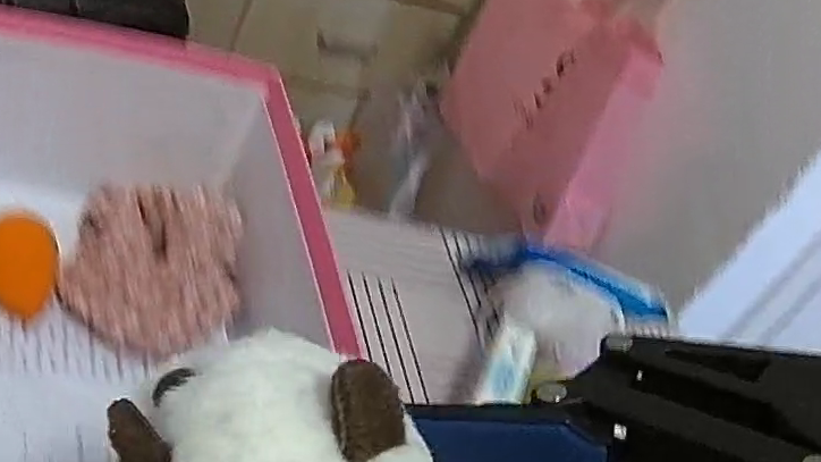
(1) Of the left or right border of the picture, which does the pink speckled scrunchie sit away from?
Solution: Right.
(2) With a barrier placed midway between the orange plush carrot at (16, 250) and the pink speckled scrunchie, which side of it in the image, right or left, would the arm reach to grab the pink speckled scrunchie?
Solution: Right.
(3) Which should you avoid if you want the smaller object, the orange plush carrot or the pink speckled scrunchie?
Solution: The pink speckled scrunchie.
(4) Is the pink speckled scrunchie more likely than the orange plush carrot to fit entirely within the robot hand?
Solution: No.
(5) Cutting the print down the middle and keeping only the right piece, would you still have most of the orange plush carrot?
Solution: No.
